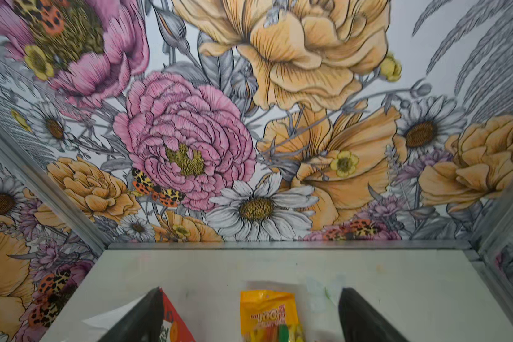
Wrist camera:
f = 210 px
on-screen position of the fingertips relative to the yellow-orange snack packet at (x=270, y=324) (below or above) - above
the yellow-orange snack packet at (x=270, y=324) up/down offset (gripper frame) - down by 35.6 centimeters
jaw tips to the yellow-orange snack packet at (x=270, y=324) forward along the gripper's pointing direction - 20.0 centimeters
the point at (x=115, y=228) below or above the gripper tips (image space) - above
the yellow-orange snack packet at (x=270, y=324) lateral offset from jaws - right by 4.3 centimeters
